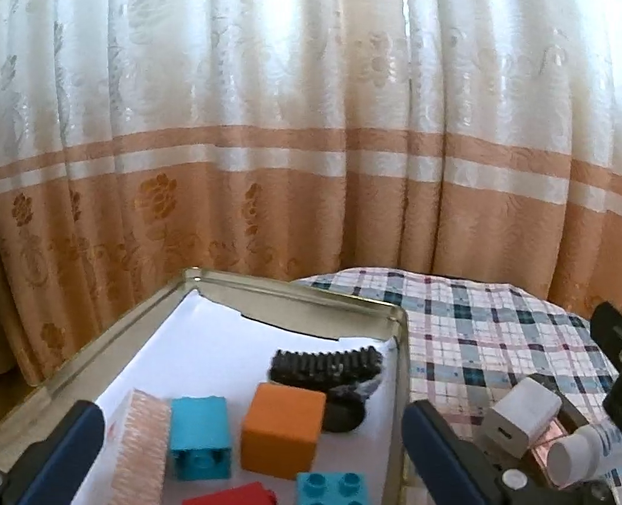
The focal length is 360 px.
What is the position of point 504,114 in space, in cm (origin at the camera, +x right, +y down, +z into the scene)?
(26.2, -18.9, 40.7)

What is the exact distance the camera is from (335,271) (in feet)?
1.734

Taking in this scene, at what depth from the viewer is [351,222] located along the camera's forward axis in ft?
1.709

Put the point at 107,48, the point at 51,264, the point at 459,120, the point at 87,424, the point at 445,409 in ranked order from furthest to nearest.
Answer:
the point at 51,264 → the point at 107,48 → the point at 459,120 → the point at 445,409 → the point at 87,424

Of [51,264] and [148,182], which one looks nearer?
[148,182]

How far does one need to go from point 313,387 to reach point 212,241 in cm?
48.0

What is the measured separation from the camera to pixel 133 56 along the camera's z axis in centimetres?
46.8

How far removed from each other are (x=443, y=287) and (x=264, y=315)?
0.736ft

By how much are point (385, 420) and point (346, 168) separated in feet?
1.178

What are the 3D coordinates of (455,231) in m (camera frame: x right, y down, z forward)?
(0.197, -0.033, 0.463)

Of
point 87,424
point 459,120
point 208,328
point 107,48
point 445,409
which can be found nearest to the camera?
point 87,424

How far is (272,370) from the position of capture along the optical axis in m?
0.208

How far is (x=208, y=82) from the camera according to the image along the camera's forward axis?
0.537 meters

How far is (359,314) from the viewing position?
0.969 ft

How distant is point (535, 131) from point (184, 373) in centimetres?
48.7

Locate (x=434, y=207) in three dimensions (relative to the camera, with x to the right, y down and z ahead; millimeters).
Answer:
(169, -64, 469)

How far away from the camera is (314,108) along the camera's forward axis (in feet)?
1.541

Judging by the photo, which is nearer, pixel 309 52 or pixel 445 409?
pixel 445 409

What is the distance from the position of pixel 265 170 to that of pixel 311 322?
307 millimetres

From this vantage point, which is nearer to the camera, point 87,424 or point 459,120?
point 87,424

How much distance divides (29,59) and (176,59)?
1.243 ft

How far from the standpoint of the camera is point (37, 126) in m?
0.580

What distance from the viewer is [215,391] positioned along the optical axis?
230mm
